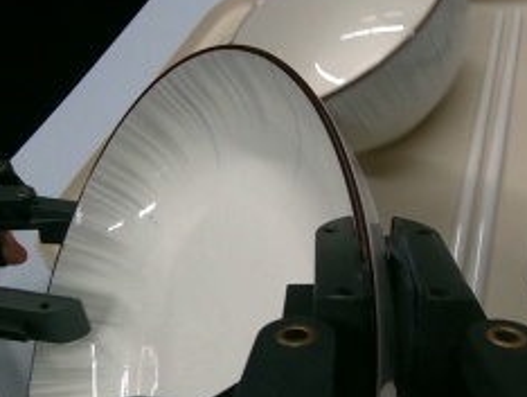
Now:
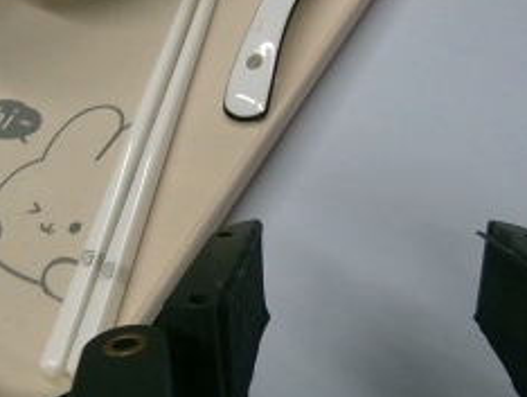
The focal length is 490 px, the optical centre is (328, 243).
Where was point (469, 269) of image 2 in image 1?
out of view
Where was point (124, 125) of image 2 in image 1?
hidden
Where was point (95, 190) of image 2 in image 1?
hidden
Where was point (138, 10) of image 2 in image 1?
[424, 167]
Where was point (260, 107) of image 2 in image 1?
out of view
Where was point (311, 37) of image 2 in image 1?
out of view
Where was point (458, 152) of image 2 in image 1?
out of view
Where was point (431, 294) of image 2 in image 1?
out of view
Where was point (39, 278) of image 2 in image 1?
out of view
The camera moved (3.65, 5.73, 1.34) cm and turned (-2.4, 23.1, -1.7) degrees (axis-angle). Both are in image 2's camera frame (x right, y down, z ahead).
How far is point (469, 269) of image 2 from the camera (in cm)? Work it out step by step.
In image 1: out of view, so can't triangulate
Estimated depth ≈ 14.3 cm
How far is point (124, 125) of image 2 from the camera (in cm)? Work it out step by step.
In image 1: hidden, so can't triangulate
Estimated depth ≈ 18.2 cm
